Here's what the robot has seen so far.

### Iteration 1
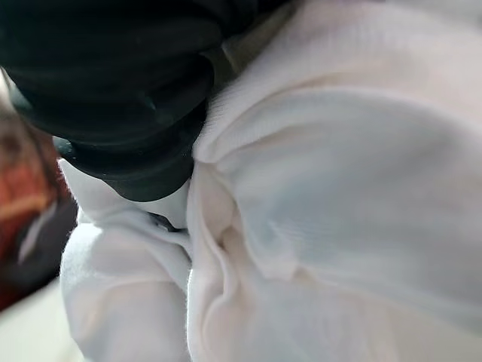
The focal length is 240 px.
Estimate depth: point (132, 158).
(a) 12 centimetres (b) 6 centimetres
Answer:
b
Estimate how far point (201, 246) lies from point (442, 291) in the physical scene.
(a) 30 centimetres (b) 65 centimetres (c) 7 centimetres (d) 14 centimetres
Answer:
c
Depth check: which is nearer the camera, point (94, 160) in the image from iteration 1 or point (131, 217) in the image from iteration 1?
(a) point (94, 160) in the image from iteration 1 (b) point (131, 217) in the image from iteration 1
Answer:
a

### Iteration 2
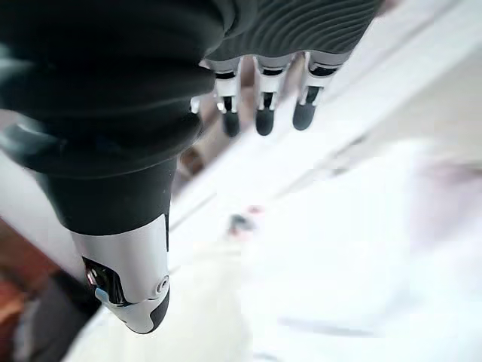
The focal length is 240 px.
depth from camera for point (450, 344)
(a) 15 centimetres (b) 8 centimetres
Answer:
a
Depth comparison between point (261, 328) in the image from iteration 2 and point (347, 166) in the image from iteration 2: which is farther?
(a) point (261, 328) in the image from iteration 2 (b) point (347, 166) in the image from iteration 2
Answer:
b
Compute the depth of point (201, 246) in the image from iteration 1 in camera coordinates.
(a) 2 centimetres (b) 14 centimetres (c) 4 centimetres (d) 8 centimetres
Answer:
d
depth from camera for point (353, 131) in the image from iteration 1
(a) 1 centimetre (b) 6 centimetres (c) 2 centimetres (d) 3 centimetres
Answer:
b
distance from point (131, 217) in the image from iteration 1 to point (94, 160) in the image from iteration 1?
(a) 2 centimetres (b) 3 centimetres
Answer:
b
